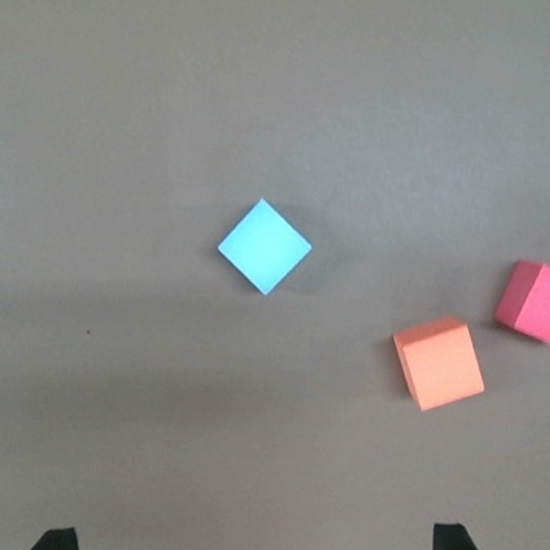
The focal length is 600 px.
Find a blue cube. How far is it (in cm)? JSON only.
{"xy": [264, 245], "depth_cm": 52.4}
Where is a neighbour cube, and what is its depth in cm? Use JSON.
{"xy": [439, 361], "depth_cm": 53.8}
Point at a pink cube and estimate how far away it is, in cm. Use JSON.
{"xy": [549, 304], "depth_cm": 53.3}
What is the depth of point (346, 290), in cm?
58.7
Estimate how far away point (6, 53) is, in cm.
55.3
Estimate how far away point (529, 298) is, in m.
0.533
